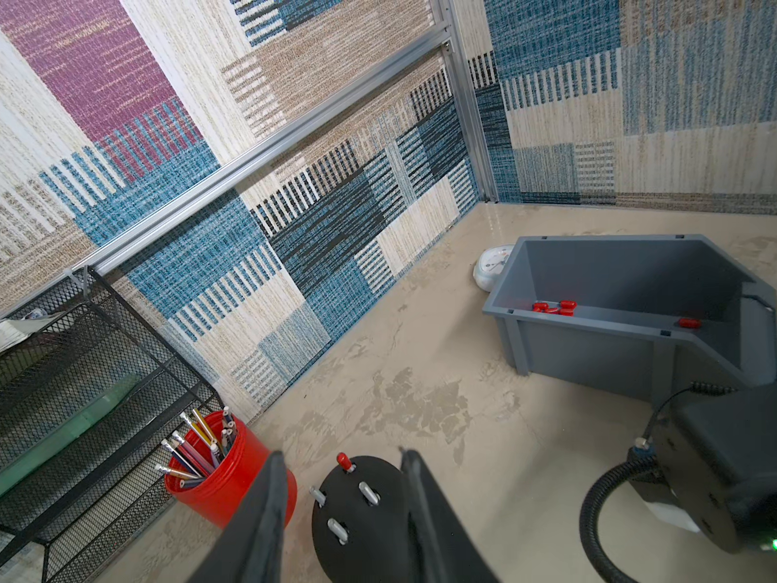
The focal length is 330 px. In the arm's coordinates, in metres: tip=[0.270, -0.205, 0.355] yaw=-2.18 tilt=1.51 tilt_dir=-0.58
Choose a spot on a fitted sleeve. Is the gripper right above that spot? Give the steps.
Fitted sleeve: at (343, 460)
Spot straight below the gripper: below the picture
Offset right in the picture ≈ -0.104 m
Offset up in the picture ≈ 0.144 m
Picture right, in the arm's axes = (cos(yaw), sin(yaw)) = (cos(-2.18), sin(-2.18)) = (-0.572, -0.820)
Picture up, in the arm's axes = (-sin(yaw), cos(yaw)) = (0.820, -0.572)
Move = offset right · picture right + offset up · picture up = -0.104 · (-0.572, -0.820) + 0.144 · (0.820, -0.572) = (0.178, 0.003) m
Goal = tip + move = (0.270, -0.205) + (0.178, 0.003) = (0.448, -0.202) m
Length of the move = √(0.178² + 0.003²) = 0.178 m
Lined up (within 0.02 m)? 0.178 ≥ 0.02, so no
